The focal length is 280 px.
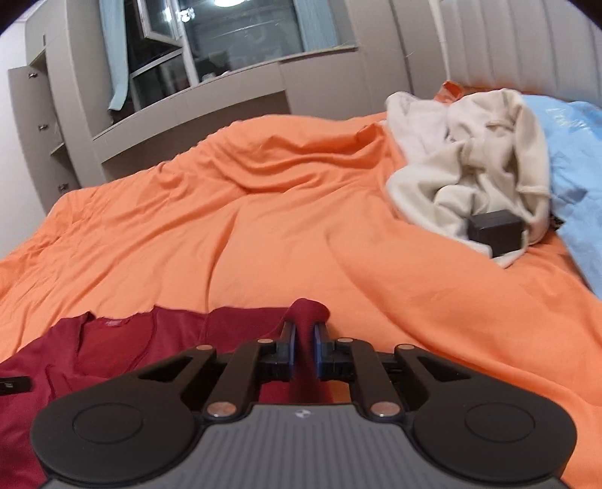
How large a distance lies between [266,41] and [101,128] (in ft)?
5.427

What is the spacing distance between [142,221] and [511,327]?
0.806 meters

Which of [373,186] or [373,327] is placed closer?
[373,327]

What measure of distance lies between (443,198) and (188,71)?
2.385 meters

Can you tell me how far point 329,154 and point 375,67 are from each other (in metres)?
1.226

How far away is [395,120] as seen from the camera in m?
0.574

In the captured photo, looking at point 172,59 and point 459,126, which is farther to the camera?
point 172,59

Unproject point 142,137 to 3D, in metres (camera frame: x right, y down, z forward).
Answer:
(-1.050, -0.795, 1.459)

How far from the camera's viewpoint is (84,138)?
4.543 feet

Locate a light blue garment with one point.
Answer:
[576,169]

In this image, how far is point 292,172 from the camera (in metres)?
0.595

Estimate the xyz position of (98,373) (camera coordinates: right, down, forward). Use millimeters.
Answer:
(-240, 133, 240)

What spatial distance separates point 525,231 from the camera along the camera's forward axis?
0.850ft

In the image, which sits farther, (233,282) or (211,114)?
(211,114)

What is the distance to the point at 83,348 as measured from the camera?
0.273 metres

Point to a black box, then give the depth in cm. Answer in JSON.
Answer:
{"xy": [495, 232], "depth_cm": 26.0}

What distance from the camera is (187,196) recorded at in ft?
2.290

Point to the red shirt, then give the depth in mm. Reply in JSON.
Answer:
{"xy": [113, 350], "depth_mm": 266}

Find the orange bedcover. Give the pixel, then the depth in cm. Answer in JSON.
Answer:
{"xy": [263, 226], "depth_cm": 39.6}

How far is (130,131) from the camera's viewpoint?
4.671 feet

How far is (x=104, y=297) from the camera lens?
15.13 inches
